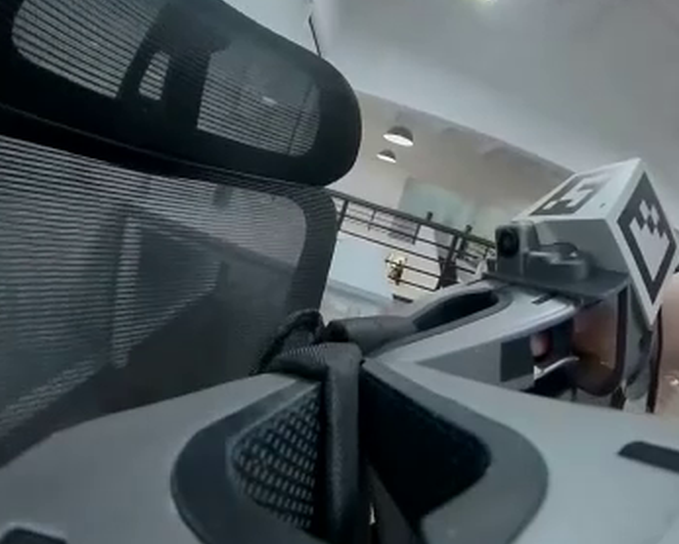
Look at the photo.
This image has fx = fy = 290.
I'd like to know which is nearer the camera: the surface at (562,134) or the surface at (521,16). Depth-wise, of the surface at (562,134) and the surface at (521,16), the nearer is the surface at (521,16).
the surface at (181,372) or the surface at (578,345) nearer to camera Comparing the surface at (181,372) with the surface at (578,345), the nearer to the camera is the surface at (578,345).
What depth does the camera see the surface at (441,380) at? The z-distance from the camera to the surface at (441,380) is 9 centimeters.
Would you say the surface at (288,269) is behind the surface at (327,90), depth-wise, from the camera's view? yes
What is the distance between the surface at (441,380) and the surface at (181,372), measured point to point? The segment joining the surface at (441,380) and the surface at (181,372) has a length of 28 centimeters.
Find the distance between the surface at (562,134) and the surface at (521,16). The surface at (562,134) and the surface at (521,16) are 140 centimeters apart.
